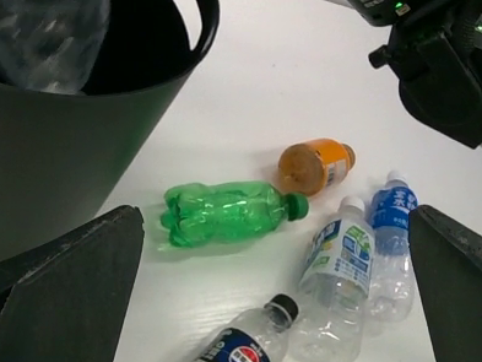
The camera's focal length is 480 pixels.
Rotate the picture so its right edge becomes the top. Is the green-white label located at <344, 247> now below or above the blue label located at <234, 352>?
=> above
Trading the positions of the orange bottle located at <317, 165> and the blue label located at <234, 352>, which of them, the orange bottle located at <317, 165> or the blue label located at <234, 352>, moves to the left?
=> the orange bottle
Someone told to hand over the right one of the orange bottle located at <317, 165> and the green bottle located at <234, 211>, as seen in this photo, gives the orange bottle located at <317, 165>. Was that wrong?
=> no
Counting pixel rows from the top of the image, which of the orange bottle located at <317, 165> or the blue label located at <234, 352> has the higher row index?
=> the blue label
